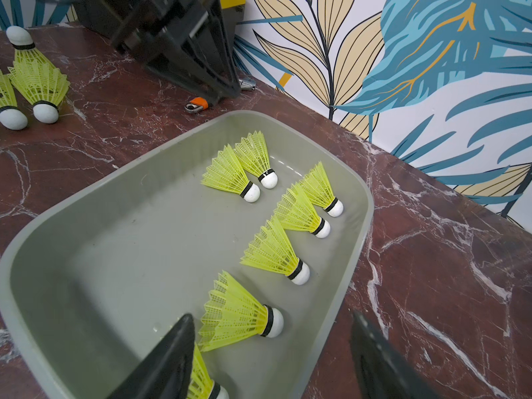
the shallow grey plastic storage box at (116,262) lateral side vs the fingertips = left
required lateral move for the pinched shuttlecock at (236,318) = left
the pinched shuttlecock at (236,318) depth along approach from fingertips (centimeters) = 6.9
the stray shuttlecock at (269,254) offset left or right of the fingertips (centimeters; count right as positive) = -0.4
